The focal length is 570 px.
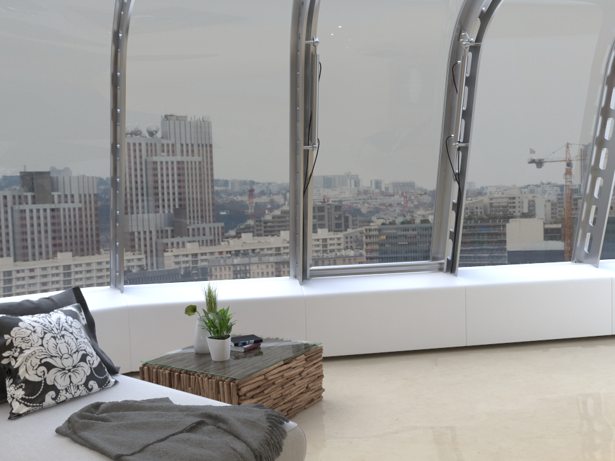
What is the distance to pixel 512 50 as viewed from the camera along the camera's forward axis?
17.1 ft

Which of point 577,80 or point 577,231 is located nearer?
point 577,80

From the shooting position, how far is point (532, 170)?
5.68 m

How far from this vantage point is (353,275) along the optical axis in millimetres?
5624

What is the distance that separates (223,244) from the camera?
5.41 metres

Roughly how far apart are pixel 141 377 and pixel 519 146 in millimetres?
4078

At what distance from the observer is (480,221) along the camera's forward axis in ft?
18.9

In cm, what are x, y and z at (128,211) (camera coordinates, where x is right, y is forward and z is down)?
(-163, 516, -18)

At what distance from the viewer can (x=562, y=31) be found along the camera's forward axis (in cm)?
519

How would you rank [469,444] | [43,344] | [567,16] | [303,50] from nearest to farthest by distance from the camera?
1. [43,344]
2. [469,444]
3. [303,50]
4. [567,16]

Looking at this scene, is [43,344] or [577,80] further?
[577,80]

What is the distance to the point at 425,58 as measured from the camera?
5.14 m

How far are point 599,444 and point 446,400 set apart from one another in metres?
1.07

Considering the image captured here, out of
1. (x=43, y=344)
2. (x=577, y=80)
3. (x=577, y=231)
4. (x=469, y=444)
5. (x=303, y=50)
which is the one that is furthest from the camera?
(x=577, y=231)

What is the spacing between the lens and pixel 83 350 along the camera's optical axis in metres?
3.12

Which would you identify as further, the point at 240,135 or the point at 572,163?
the point at 572,163

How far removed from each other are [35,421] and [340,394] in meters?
2.24

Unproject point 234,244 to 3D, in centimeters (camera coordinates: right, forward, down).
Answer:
(-70, 543, 13)

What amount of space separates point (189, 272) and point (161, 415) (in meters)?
2.92

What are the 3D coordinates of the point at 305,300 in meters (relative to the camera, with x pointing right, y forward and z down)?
(-0.02, 5.13, 0.63)

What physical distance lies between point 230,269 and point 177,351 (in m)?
1.51

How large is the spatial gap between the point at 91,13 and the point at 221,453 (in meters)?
3.61

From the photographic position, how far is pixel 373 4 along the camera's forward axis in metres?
4.73
